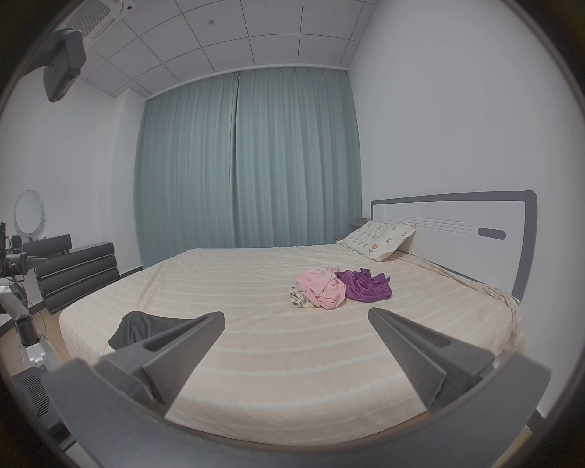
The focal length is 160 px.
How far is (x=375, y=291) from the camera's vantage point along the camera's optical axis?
0.586m

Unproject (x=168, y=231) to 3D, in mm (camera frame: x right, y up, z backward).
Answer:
(-1741, 44, -1889)

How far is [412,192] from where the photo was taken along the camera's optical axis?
3.367 ft

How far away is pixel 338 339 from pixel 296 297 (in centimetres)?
25.5

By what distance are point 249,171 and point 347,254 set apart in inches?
57.69

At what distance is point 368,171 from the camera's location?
1681 millimetres

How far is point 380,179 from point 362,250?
0.838 metres

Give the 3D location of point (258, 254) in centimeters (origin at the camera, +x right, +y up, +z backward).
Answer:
(-30.0, -17.7, -139.3)

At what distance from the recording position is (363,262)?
0.999m

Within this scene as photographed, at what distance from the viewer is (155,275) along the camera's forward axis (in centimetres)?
81.2

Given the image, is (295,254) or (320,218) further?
(320,218)

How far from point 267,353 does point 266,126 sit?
2202 millimetres

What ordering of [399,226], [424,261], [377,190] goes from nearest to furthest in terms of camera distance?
1. [424,261]
2. [399,226]
3. [377,190]

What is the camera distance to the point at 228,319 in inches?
19.41

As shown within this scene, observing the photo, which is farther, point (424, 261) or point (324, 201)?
point (324, 201)

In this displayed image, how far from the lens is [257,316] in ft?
1.693

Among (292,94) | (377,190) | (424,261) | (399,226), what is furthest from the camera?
(292,94)

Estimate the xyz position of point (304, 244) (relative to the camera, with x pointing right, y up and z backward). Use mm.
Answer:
(159, -129, -1958)

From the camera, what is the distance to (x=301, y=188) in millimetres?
1865

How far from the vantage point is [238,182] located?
72.04 inches

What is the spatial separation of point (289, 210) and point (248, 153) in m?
0.880

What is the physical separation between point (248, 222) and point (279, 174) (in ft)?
2.285

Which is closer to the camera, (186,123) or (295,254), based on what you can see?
(295,254)
